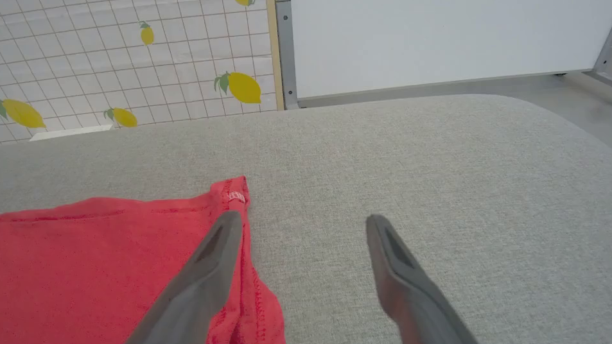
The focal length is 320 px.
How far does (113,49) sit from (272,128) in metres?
0.64

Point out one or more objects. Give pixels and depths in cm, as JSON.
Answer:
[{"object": "garment", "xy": [41, 283], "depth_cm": 18.9}, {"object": "lemon-patterned wall", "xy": [73, 47], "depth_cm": 74.4}, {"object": "white wheeled board", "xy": [445, 21], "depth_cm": 103.6}]

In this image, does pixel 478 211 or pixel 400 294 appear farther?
pixel 478 211

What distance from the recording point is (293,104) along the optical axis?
1.08 meters

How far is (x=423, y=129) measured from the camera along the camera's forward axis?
1.124ft

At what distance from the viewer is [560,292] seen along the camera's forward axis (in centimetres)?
18.5

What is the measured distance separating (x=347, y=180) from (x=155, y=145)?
21.0 cm

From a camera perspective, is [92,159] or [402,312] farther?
[92,159]

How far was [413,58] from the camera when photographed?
1091mm

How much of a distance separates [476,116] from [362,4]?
0.73 meters

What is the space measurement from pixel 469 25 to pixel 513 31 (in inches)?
6.58

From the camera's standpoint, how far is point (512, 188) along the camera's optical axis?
0.26m

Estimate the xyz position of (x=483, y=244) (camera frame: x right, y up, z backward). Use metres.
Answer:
(0.118, -0.049, -0.213)

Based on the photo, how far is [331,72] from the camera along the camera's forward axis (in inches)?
42.36

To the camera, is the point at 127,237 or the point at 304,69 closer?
the point at 127,237

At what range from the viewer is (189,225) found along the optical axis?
0.22 meters

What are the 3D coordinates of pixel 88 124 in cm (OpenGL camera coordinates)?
(-59.7, 13.2, -85.1)

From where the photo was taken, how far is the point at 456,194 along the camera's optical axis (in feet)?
0.83
